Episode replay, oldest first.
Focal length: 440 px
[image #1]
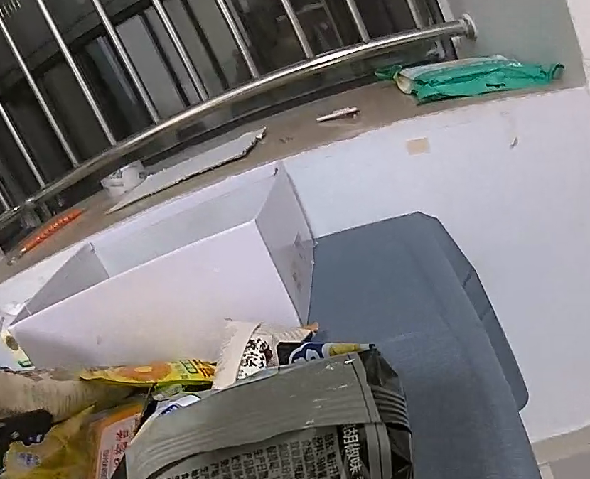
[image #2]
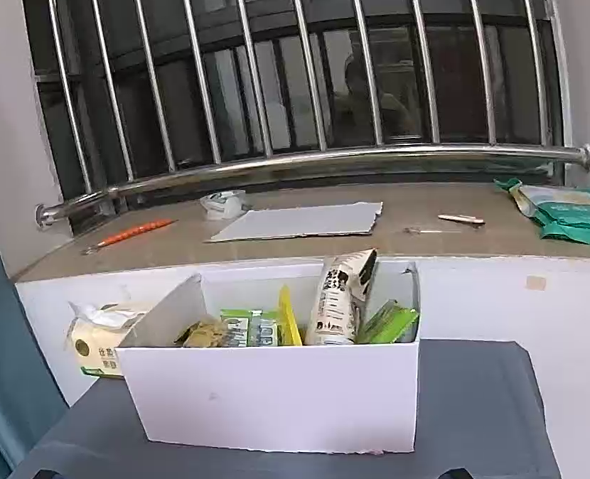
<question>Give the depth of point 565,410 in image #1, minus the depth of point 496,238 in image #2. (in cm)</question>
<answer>11.4 cm.</answer>
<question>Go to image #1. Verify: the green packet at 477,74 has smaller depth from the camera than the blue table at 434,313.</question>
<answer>Nope.</answer>
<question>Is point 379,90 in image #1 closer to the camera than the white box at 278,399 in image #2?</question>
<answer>Nope.</answer>
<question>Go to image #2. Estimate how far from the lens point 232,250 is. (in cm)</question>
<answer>Approx. 65.0 cm.</answer>
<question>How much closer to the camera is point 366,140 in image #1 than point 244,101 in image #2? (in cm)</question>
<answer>48.5 cm.</answer>
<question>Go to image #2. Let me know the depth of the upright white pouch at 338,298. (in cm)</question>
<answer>Approx. 44.9 cm.</answer>
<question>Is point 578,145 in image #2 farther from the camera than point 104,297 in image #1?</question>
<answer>Yep.</answer>
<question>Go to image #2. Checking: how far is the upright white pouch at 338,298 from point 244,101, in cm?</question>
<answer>Approx. 71.1 cm.</answer>
